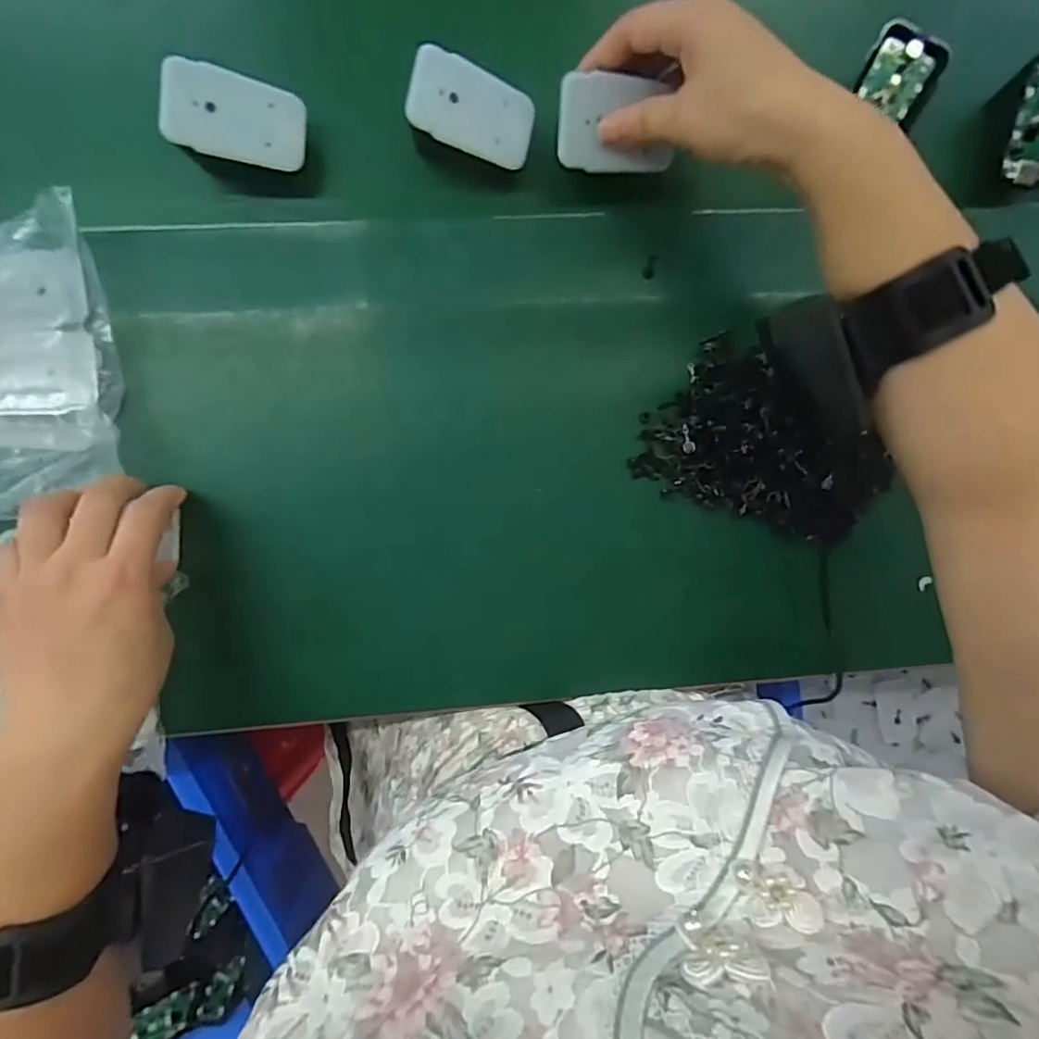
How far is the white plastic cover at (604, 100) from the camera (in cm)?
31.1
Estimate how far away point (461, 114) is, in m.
0.309
